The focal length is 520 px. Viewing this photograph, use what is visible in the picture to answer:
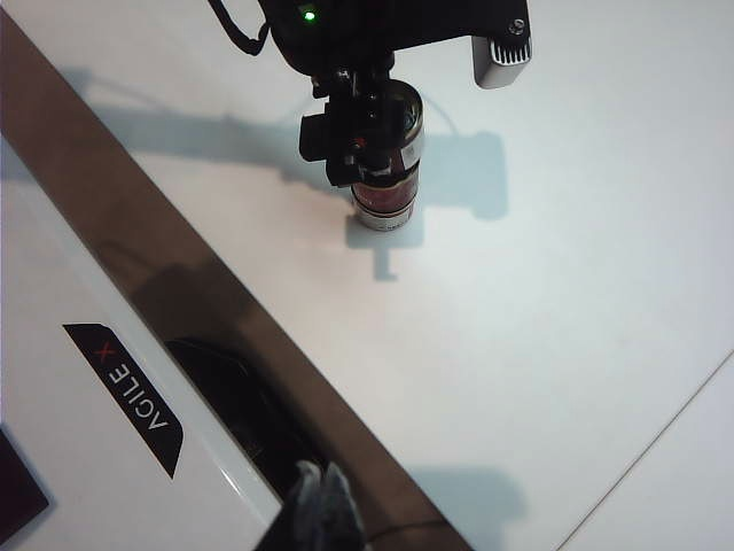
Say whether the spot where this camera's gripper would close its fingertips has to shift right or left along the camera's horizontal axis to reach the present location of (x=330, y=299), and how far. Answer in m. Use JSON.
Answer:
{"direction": "left", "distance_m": 0.026}

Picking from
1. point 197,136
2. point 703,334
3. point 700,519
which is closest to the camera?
point 700,519

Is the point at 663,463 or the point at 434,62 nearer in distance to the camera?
the point at 663,463

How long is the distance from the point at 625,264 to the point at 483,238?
118 millimetres

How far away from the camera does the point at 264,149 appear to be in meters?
0.464

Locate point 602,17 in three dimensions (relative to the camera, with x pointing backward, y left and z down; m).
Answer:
(-0.509, -0.222, -0.248)

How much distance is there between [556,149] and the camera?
46.6 cm

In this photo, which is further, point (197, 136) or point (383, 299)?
point (197, 136)

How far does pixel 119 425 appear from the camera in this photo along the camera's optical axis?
39.4 cm

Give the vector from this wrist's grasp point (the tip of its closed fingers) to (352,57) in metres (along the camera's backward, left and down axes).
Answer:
(-0.172, 0.002, -0.147)

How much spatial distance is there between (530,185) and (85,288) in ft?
1.255

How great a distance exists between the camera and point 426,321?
0.419 m

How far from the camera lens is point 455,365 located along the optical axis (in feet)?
1.341

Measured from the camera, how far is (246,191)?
452 mm

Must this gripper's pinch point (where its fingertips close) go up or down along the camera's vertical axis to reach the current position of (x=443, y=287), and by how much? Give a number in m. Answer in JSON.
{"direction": "up", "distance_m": 0.026}

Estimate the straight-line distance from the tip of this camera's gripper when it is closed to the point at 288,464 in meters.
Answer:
0.956

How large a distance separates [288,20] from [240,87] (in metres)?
0.257

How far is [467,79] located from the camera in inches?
19.17

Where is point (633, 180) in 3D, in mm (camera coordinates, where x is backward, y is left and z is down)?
(-457, -227, -81)

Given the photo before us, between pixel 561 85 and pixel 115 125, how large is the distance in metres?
0.408

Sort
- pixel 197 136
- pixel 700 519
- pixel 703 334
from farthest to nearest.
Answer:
pixel 197 136, pixel 703 334, pixel 700 519

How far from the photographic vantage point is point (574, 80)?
19.18 inches

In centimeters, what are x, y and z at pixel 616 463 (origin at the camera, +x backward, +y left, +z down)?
(-38.8, -18.0, 14.0)

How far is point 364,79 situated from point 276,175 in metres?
0.196

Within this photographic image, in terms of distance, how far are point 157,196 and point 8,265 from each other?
130 millimetres

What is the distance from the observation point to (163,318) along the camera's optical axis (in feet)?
3.924
